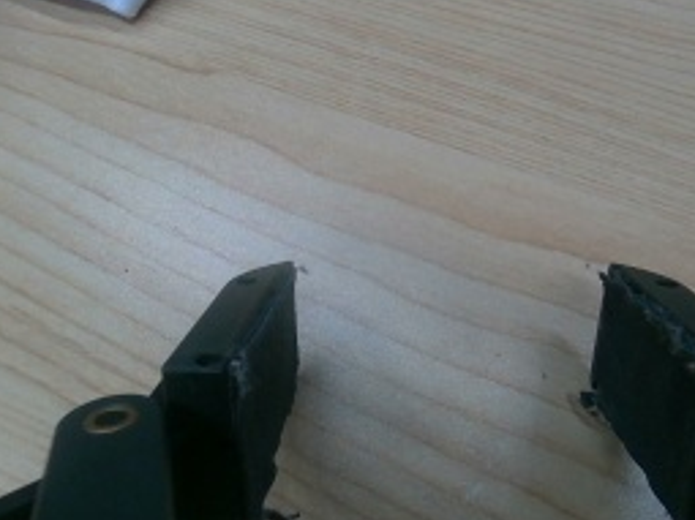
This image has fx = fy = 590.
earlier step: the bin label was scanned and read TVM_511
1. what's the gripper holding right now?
nothing, it's empty
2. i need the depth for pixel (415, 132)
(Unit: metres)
approximately 0.141 metres
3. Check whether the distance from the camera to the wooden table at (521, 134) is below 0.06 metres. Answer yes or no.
no
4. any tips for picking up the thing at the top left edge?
move the camera to get all of it in view first, then grip it gently.
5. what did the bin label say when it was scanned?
TVM_511
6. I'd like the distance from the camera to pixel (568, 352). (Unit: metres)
approximately 0.109 metres
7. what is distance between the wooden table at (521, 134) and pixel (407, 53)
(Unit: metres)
approximately 0.039 metres
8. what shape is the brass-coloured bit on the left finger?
it's a small round ring with a hole in the middle.
